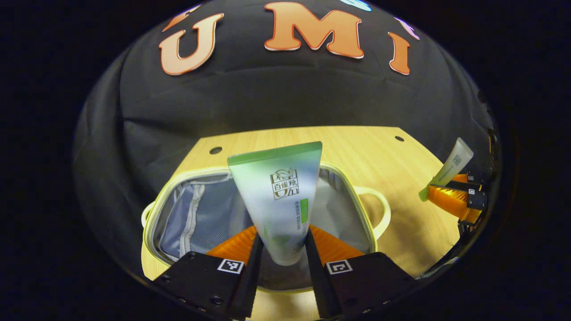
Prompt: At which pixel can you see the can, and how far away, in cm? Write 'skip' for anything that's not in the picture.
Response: skip

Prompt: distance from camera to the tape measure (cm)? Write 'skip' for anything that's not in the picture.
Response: skip

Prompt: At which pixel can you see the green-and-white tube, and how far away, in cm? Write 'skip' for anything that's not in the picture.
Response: (278, 196), 8.0 cm

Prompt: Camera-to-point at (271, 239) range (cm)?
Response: approximately 10.3 cm

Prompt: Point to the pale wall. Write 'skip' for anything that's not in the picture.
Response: skip

